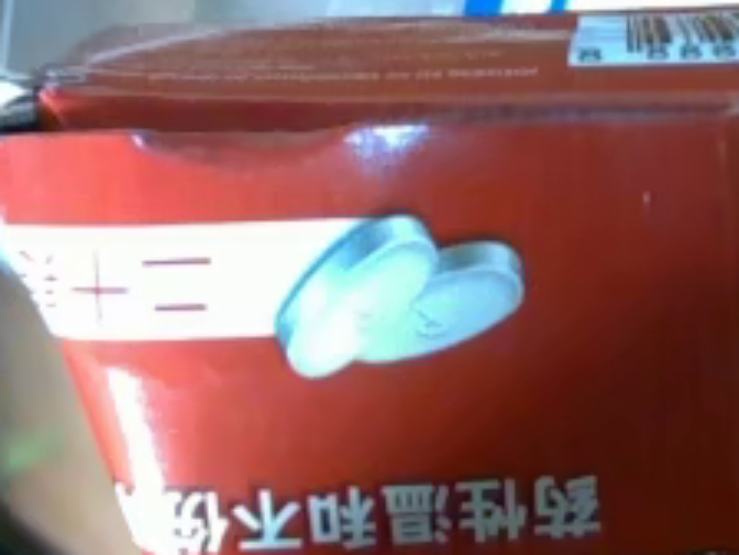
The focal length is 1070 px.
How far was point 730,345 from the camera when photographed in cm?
5.8

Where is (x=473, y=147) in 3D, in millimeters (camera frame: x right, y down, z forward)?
(6, -7, 56)

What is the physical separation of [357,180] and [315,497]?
0.02 m

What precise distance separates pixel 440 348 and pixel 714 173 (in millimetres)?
18

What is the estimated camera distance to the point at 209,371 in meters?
0.06

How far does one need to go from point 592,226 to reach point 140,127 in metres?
0.02

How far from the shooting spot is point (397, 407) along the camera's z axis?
6.3 cm

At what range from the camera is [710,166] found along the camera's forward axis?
0.176 ft

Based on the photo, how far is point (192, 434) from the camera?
0.217 feet

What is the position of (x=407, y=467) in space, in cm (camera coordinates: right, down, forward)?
(0.3, 1.1, 6.5)

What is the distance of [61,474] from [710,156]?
1.493 feet

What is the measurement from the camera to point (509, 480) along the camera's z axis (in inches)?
2.51

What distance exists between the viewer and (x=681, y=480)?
2.43 inches

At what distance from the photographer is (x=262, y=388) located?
64 mm

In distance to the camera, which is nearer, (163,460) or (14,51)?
(163,460)

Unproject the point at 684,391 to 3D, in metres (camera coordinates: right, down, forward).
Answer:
(0.018, 0.007, 0.059)

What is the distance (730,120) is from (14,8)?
404 mm

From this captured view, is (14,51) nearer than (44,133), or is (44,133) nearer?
(44,133)

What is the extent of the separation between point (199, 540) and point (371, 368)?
16 mm

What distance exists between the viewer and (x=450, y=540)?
0.07 metres
